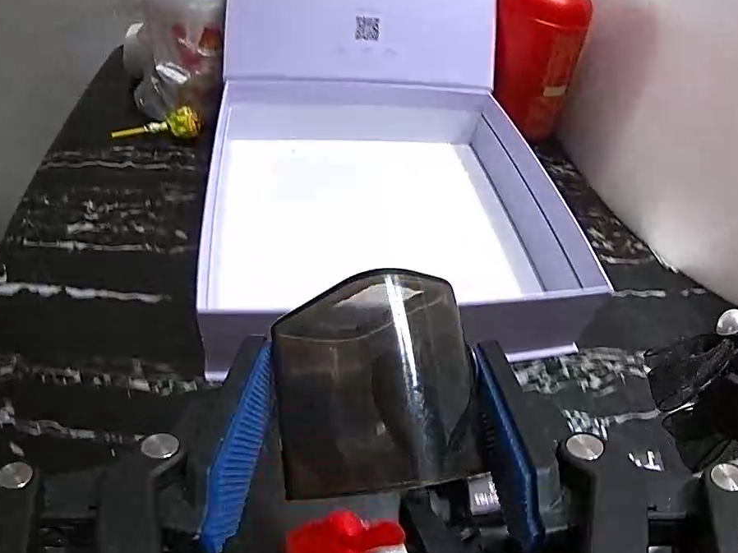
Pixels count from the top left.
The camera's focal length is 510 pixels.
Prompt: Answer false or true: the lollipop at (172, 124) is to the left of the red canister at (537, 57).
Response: true

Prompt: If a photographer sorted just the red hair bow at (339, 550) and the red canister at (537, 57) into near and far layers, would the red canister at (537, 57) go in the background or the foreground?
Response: the background

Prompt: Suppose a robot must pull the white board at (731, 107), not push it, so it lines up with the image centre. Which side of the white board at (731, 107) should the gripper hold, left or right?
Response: left

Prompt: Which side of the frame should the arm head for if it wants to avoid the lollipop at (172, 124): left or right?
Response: right

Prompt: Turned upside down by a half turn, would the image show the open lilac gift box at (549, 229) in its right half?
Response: no

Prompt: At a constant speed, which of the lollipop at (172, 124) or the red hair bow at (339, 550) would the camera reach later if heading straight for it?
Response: the lollipop

